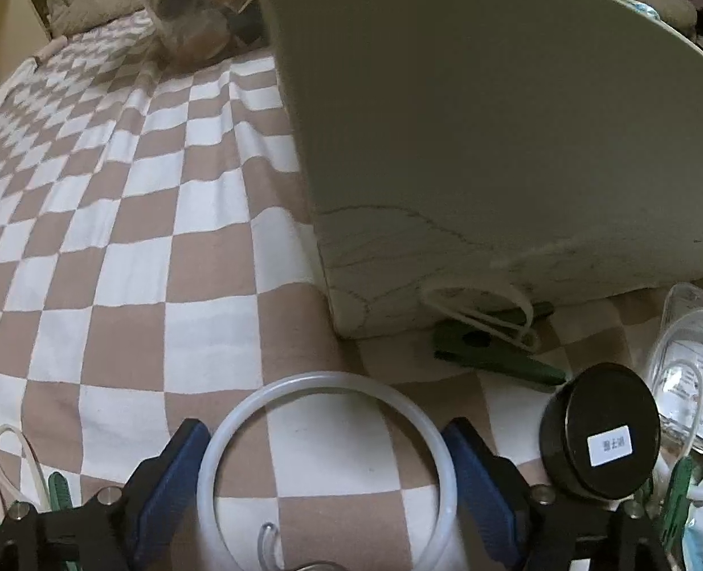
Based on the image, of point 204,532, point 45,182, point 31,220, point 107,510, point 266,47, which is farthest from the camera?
point 266,47

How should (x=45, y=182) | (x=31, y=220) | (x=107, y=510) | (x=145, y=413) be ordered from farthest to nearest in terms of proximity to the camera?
1. (x=45, y=182)
2. (x=31, y=220)
3. (x=145, y=413)
4. (x=107, y=510)

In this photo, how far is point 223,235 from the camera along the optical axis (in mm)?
147

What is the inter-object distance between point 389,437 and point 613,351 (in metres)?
0.10

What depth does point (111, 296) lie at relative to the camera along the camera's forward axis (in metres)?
0.13

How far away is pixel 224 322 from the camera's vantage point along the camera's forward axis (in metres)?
0.12

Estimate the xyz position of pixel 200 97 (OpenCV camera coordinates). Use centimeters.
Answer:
(-11.3, -15.2, 22.9)

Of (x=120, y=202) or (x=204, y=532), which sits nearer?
(x=204, y=532)

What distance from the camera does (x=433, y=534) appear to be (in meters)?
0.08

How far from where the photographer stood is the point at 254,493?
3.59 inches

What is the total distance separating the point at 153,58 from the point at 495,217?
409mm

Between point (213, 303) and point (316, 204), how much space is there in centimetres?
8.2

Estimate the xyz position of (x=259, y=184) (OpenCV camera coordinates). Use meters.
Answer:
(-0.043, -0.049, 0.158)

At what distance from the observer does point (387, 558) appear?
0.264ft

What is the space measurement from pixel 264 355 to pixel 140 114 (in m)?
0.24

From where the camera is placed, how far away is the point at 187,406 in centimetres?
10.5

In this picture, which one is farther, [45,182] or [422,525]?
[45,182]

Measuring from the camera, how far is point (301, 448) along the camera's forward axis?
10.0 centimetres

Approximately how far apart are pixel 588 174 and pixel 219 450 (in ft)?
0.41

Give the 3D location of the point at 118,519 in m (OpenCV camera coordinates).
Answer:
(-0.052, 0.051, 0.053)

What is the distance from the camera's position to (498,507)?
65 mm

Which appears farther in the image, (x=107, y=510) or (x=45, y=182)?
(x=45, y=182)

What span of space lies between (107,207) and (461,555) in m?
0.23
